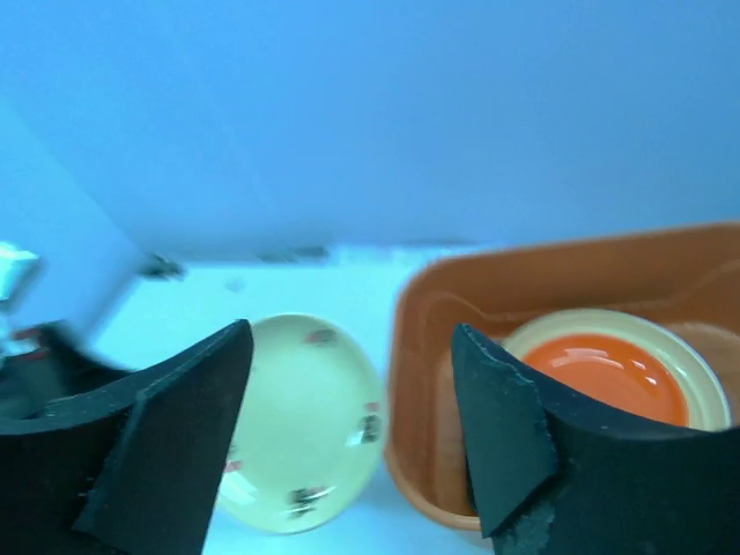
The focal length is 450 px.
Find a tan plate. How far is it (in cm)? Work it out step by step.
Pixel: (312, 424)
Endpoints: (288, 532), (332, 325)
Apparent span = √((332 - 288)² + (532 - 325)²) = 212 px
Real span ≈ 13.7 cm
Distance = focal length × real span / apparent span = 450 × 13.7 / 212 = 29.1 cm
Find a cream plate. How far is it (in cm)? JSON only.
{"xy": [700, 386], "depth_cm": 39.5}
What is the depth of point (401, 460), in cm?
40.8
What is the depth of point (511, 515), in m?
0.090
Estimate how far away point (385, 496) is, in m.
0.496
